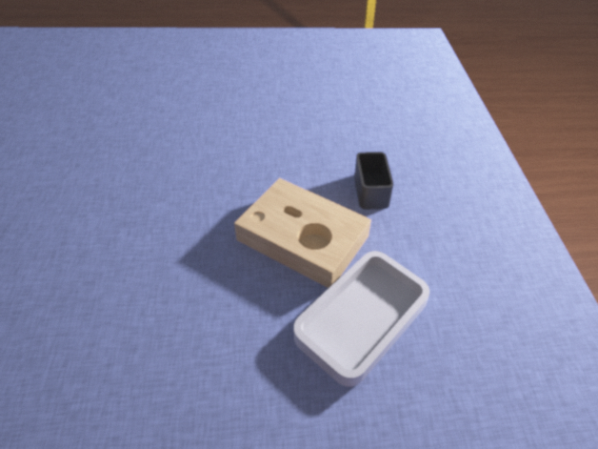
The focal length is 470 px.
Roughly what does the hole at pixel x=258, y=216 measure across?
1.8 cm

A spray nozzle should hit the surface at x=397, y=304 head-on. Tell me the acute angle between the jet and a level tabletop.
90°

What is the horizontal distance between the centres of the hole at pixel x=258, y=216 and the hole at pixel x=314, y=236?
7.6 cm

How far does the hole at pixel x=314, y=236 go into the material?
2.2 cm

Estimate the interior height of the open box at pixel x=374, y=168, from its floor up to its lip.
3.8 cm

